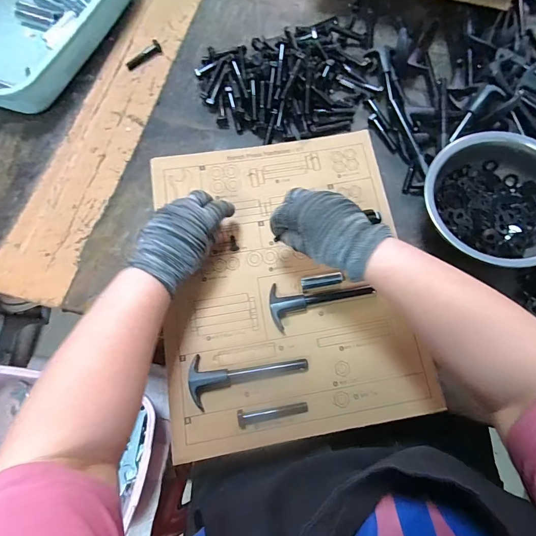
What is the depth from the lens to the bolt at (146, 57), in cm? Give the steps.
Edges: (128, 70), (160, 43)
True size across the line of sight ≈ 6.3 cm
Size in the image = √((160 − 128)² + (70 − 43)²) = 42 px
Focal length ≈ 340 px
Distance = focal length × true size / size in the image = 340 × 6.3 / 42 = 51.0 cm
